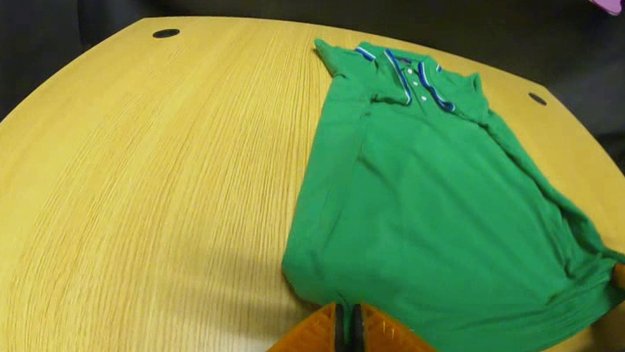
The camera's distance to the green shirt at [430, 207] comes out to 9 in.
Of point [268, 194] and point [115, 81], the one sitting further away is point [115, 81].
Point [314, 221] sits 8 in from the camera.
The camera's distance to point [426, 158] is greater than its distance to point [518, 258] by 3 in.
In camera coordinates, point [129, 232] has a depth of 7 in.
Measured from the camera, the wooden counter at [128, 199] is 8 in away.
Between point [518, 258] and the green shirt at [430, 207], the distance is 4 in.
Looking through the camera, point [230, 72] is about 14 in away.
